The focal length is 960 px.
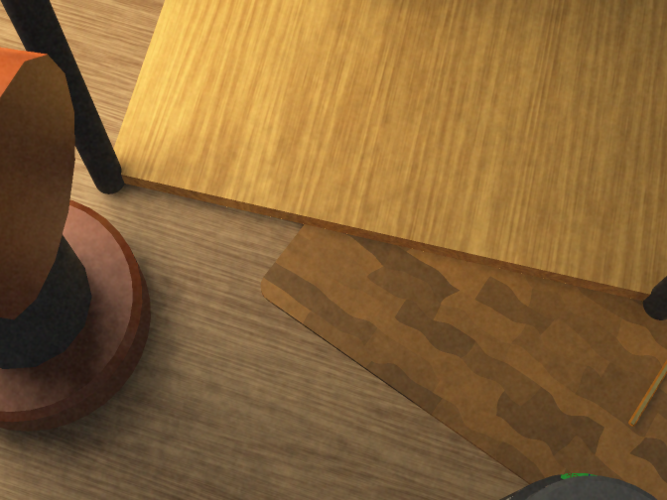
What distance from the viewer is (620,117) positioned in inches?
20.57

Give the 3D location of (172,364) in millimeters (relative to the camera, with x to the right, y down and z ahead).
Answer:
(-82, 58, 484)

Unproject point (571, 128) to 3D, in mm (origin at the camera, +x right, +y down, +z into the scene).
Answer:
(128, -66, 520)

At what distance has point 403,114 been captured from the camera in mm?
520

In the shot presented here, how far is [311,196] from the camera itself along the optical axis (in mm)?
502

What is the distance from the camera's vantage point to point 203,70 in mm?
526

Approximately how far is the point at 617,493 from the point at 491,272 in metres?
0.19

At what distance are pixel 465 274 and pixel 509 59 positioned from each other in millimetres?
126

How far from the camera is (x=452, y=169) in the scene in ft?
1.67

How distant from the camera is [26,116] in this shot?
297mm

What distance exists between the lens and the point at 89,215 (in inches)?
18.63

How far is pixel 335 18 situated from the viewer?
540 millimetres

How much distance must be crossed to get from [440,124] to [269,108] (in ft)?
0.30

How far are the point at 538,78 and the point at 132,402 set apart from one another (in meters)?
0.28

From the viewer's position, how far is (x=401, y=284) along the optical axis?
499 mm

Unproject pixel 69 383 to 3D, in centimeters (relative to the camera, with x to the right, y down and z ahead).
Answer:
(-12.3, 6.3, 44.4)

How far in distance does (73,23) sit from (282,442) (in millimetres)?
271
